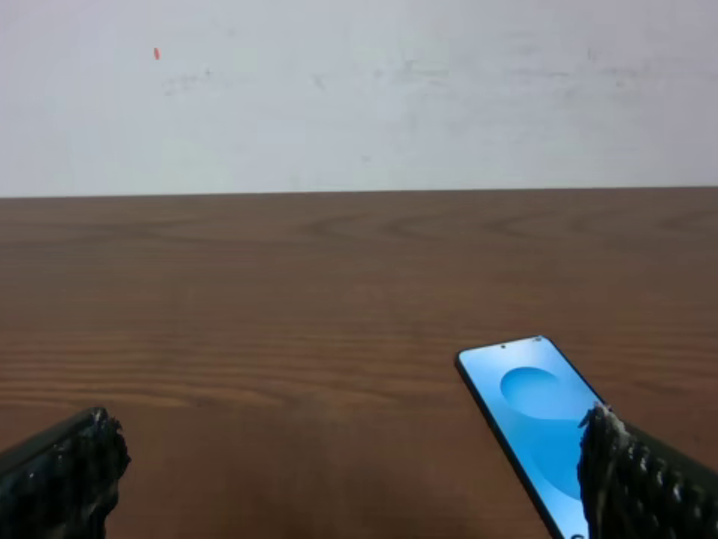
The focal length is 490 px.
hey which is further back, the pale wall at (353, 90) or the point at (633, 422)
the pale wall at (353, 90)
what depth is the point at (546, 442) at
approximately 28.2 centimeters
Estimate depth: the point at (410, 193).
approximately 60.6 centimeters
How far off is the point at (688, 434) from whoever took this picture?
approximately 29.5 centimeters
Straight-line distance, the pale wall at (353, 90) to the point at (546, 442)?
approximately 42.2 centimeters
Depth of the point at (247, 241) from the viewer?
approximately 50.5 centimeters
